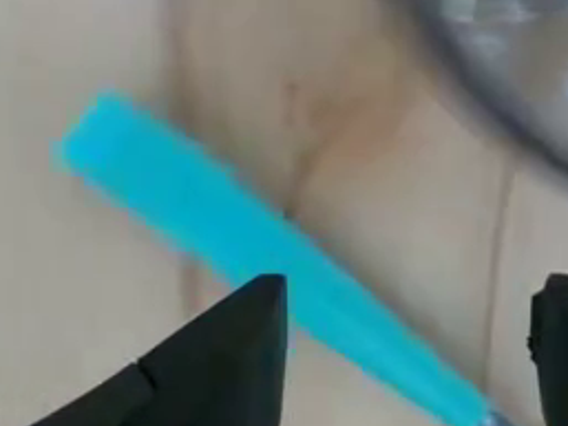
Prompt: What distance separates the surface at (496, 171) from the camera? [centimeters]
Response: 15.8 centimetres

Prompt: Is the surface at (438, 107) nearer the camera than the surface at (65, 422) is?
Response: no

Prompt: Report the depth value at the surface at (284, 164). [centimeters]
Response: 15.9 centimetres

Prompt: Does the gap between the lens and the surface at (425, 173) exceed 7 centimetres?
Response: yes

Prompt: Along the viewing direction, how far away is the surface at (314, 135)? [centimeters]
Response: 15.7 centimetres

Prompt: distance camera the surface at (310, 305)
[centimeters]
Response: 15.9 centimetres

